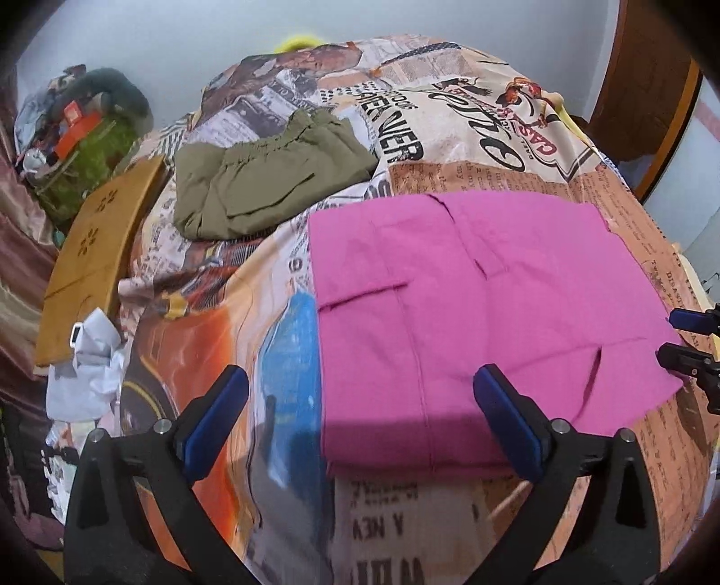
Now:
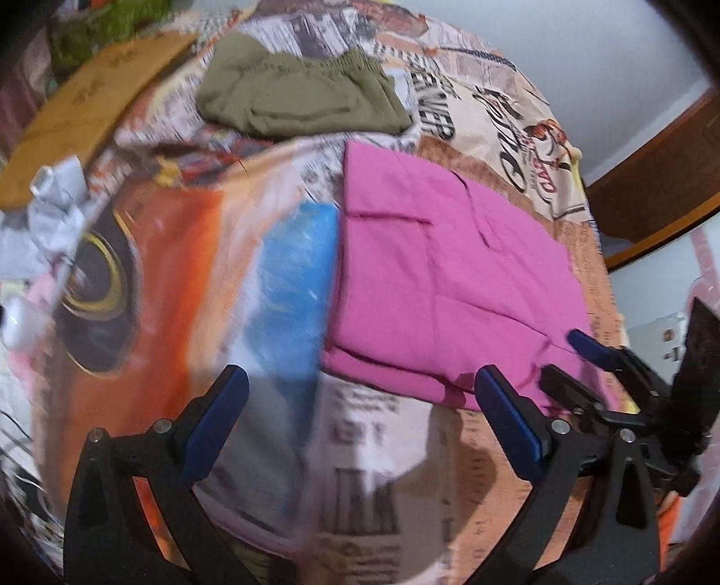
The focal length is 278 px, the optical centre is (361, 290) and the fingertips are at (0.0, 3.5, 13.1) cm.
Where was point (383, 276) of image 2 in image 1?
[359, 375]
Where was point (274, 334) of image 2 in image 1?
[286, 445]
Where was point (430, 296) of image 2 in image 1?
[417, 385]
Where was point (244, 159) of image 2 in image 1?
[237, 266]
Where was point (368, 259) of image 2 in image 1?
[342, 360]
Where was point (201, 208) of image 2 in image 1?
[212, 329]
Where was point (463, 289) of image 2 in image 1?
[457, 359]
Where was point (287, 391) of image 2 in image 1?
[306, 498]
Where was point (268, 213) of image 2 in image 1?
[266, 318]
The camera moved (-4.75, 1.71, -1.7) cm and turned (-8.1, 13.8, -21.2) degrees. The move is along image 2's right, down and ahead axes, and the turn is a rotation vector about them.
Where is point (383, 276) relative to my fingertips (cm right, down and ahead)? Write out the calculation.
In image 1: (359, 375)
Lens distortion: small
Corrected for the turn = (359, 375) rotated by (8.1, -13.8, 21.2) degrees = (269, 318)
Disparity in x = 269 - 383 = -114 px
Pixels from centre = 269 - 361 = -92 px
Depth = (focal length * move right - pixels from centre * move ahead) / disparity = (278 * (-4.75) - (-92) * (-1.7)) / (-114) = (-1320.5 - 156.4) / (-114) = -1476.9 / (-114) = 13.0 cm
Right of the camera = (x - centre x) * depth / focal length = (383 - 361) * 13.0 / 278 = 1.0 cm
Down from the camera = (y - centre y) * depth / focal length = (276 - 290) * 13.0 / 278 = -0.7 cm
Offset = (right, down, depth) - fingertips = (1.0, -0.7, 13.0) - (0.0, 3.5, 13.1) = (1.0, -4.2, -0.1) cm
Is that point where the fingertips would close? no
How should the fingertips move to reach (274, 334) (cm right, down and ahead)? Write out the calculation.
In image 1: (286, 445)
Lens distortion: too large to triangulate
Estimated depth ≈ 13.3 cm
Right of the camera ≈ -4.4 cm
Down from the camera ≈ 2.2 cm
Offset = (right, down, depth) - fingertips = (-4.4, 2.2, 13.3) - (0.0, 3.5, 13.1) = (-4.4, -1.3, 0.2) cm
Is that point where the fingertips would close? maybe
